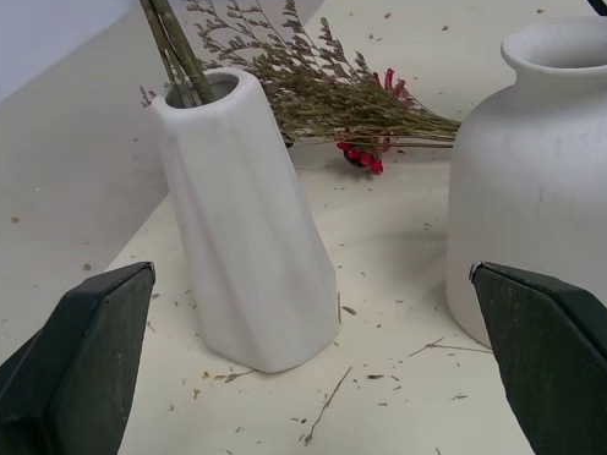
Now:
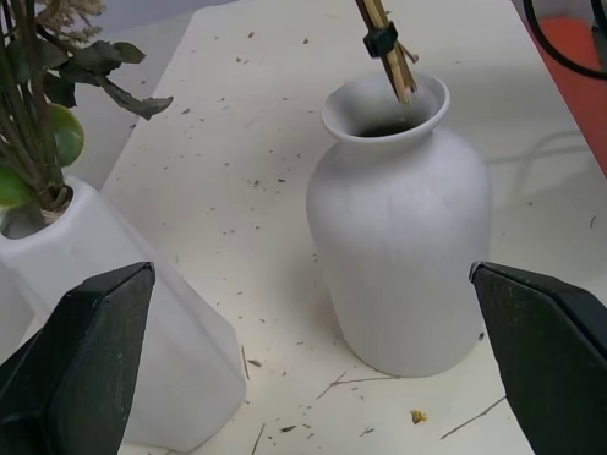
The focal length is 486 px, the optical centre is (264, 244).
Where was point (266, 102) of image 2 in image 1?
[395, 78]
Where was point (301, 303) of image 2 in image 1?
[406, 265]
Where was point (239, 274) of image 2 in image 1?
[345, 228]
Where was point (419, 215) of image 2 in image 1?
[586, 167]
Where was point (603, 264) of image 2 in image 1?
out of view
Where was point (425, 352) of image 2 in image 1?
hidden
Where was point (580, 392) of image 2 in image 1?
on the gripper
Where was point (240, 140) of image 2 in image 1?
hidden
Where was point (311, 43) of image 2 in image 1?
[450, 29]
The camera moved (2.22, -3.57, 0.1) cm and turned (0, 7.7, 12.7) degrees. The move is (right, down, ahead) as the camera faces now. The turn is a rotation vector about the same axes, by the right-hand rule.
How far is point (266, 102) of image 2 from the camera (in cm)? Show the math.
In image 1: (395, 78)
Lens distortion: small
Corrected for the turn = (395, 78) rotated by (0, -7.7, -12.7) degrees = (289, 64)
Disparity in y = 64 - 102 = -38 px
Pixels from centre = 64 - 244 = -180 px
Depth = (focal length · move down - pixels from centre · move ahead) / disparity = (486 · (-3.57) - (-180) · 0.1) / (-38) = (-1735.02 - (-18)) / (-38) = -1717.02 / (-38) = 45.2 cm
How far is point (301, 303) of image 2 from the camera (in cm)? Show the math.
In image 1: (406, 265)
Lens distortion: small
Corrected for the turn = (406, 265) rotated by (0, -7.7, -12.7) degrees = (339, 241)
Disparity in y = 241 - 303 = -62 px
Pixels from centre = 241 - 244 = -3 px
Depth = (focal length · move down - pixels from centre · move ahead) / disparity = (486 · (-3.57) - (-3) · 0.1) / (-62) = (-1735.02 - (-0.3)) / (-62) = -1734.72 / (-62) = 28.0 cm
